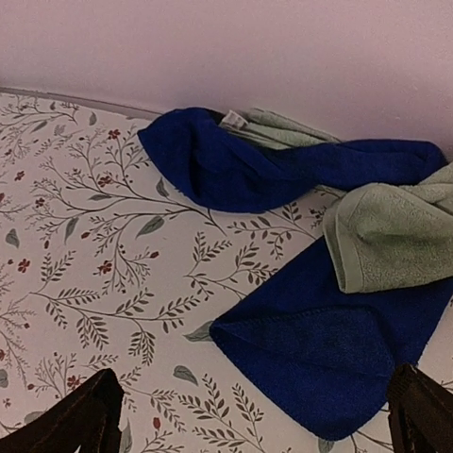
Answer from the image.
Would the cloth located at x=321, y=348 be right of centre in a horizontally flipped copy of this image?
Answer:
no
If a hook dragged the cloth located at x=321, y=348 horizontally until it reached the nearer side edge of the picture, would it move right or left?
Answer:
right
